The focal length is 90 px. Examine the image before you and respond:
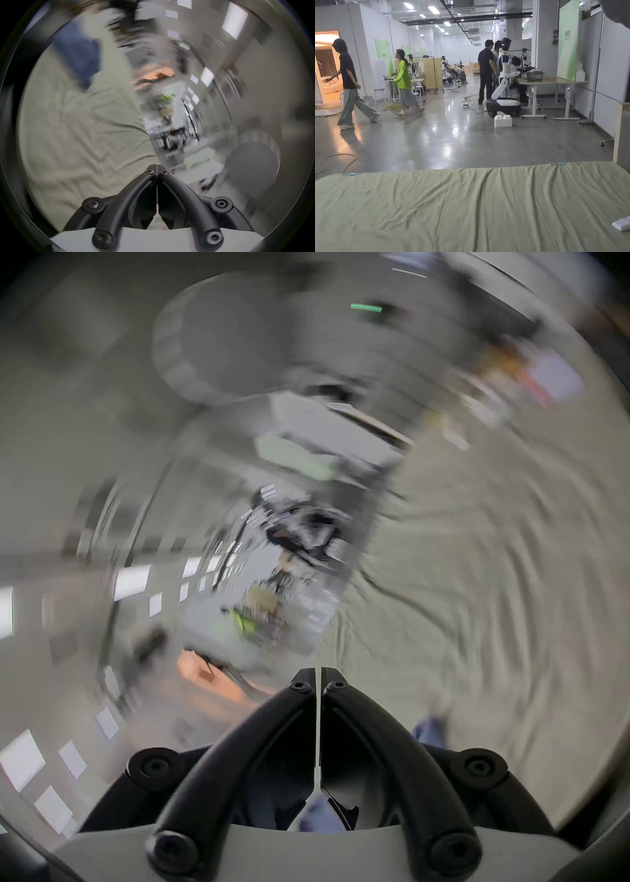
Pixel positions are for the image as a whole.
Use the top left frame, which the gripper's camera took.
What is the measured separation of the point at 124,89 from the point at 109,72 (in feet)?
1.007

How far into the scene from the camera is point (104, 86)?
0.544 meters

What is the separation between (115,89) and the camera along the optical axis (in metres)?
0.709

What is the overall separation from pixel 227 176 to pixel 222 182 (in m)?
0.108

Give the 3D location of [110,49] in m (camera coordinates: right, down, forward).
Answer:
(-0.530, -0.863, 0.726)

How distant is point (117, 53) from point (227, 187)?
2353 millimetres

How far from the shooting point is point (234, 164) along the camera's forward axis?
86.9 centimetres

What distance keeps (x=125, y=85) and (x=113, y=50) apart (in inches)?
19.52

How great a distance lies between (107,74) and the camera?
0.612 m

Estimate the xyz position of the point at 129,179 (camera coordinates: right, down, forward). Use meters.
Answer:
(-0.176, 0.338, 0.507)

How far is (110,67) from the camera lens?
2.229 ft

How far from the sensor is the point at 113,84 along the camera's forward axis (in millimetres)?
693

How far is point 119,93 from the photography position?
799mm

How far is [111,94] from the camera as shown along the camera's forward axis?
2.081ft
